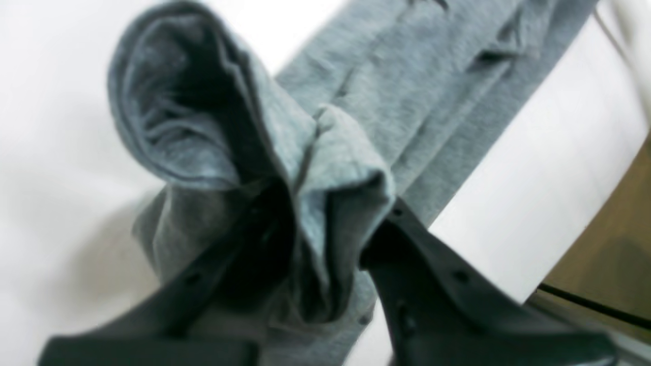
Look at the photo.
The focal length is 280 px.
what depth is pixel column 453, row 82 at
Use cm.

20.3 cm

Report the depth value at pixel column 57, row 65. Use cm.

18.0 cm

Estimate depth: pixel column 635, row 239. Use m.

1.307 m

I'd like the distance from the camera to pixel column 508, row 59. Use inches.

8.4 in

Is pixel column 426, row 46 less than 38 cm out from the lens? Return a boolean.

true

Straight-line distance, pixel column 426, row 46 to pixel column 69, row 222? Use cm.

27.1 cm

